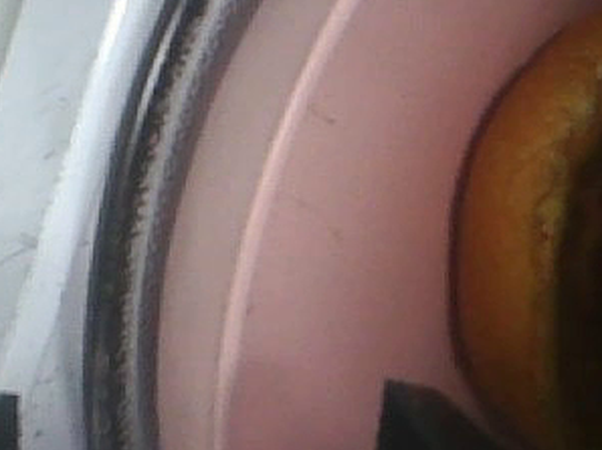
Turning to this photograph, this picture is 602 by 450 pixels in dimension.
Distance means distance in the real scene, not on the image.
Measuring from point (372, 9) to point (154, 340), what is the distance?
0.074m

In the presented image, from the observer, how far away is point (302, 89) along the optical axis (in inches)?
5.40

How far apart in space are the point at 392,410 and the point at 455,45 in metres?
0.113

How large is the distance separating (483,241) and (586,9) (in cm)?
6.0

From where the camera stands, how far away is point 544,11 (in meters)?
0.224

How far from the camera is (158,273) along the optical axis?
0.164 m

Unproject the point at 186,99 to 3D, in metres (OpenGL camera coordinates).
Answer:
(-0.018, 0.020, -0.161)

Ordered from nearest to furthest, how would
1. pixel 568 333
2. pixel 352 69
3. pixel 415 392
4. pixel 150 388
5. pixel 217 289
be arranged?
pixel 415 392, pixel 217 289, pixel 150 388, pixel 352 69, pixel 568 333

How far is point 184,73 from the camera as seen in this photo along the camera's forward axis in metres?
0.161

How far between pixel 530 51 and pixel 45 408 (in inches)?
5.09

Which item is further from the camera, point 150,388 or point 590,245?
point 590,245

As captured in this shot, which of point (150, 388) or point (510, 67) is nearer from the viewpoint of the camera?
point (150, 388)

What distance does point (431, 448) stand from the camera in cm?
10.2

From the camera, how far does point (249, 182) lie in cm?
14.0

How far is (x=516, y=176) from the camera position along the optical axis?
0.209 metres

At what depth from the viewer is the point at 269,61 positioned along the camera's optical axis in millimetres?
146

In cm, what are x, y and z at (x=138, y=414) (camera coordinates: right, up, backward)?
(-2.7, -3.2, -16.9)

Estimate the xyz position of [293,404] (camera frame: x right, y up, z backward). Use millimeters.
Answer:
(-2, -35, -197)

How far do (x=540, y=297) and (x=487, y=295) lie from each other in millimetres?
12

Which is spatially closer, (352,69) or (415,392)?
(415,392)

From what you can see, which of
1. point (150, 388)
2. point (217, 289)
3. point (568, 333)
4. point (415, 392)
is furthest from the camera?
point (568, 333)

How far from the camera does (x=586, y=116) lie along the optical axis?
0.207m

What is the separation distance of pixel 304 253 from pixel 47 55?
0.060 meters
